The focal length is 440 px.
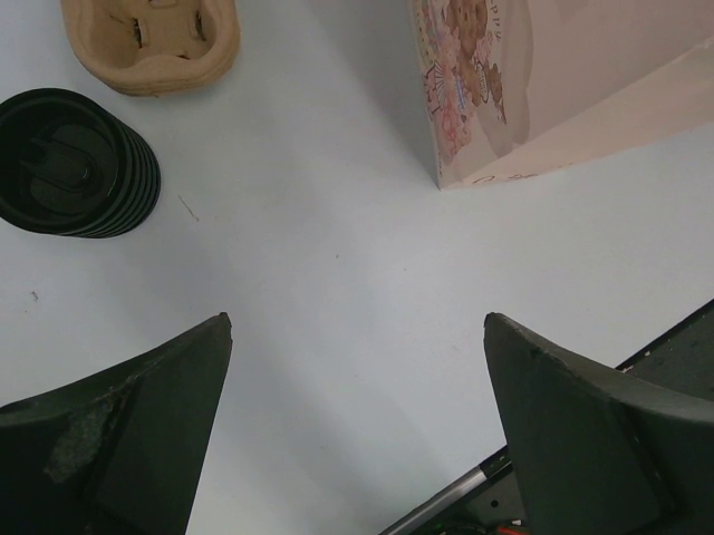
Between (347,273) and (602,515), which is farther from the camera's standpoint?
(347,273)

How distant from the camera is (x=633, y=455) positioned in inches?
2.69

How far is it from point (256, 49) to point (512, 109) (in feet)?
0.779

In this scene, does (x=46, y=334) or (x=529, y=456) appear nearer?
(x=529, y=456)

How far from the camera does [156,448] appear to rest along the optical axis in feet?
0.312

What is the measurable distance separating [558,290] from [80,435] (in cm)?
36.8

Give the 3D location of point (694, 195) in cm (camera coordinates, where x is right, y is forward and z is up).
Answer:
(28.7, 37.2, 6.5)

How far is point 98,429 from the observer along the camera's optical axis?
7.4 centimetres

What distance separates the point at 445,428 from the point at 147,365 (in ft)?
1.042

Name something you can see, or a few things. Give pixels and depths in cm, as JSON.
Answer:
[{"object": "cardboard carrier", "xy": [151, 46], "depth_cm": 31.8}, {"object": "open paper bag", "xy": [536, 90], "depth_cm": 16.8}, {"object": "takeout coffee", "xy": [73, 162], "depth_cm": 28.3}]

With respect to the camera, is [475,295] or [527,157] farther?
[475,295]

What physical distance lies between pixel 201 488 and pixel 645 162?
464 millimetres

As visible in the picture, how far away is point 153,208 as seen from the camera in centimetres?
34.4

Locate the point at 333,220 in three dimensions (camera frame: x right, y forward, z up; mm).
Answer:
(-23, 354, 41)

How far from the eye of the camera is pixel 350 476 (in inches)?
14.44

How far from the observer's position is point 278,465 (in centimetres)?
36.2

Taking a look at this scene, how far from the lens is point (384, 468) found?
368mm

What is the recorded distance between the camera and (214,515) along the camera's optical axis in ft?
1.184
